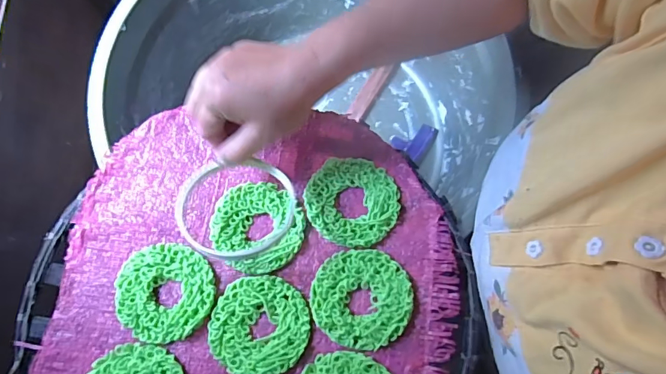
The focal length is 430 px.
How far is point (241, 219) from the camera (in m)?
0.37
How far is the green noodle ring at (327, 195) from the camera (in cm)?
37.6
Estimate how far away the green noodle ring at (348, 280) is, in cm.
35.0
